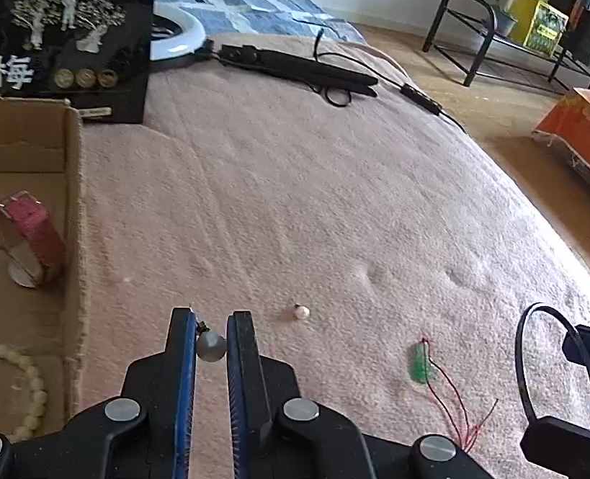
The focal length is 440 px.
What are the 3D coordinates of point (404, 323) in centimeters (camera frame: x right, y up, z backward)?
(8.4, -6.3, -32.5)

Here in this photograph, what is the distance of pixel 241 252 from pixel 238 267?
0.58 inches

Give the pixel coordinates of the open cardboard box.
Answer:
[72,189]

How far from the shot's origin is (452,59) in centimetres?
187.0

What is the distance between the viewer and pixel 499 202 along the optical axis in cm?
50.1

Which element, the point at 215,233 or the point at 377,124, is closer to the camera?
the point at 215,233

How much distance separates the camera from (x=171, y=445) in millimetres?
73

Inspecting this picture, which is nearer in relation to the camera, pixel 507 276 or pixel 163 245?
pixel 163 245

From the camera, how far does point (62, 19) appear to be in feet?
0.99

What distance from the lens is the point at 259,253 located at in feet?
1.07

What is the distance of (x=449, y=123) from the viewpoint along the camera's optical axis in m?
0.62

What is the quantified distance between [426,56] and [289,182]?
1877 millimetres

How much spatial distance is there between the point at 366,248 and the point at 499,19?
199.4 centimetres

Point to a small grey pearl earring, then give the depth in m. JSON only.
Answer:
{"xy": [210, 347], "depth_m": 0.117}

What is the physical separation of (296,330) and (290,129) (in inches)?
9.62

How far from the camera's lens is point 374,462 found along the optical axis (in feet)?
0.25

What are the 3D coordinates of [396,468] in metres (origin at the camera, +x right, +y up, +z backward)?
(0.021, -0.042, -0.074)

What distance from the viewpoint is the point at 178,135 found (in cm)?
39.6

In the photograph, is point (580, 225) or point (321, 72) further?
point (580, 225)
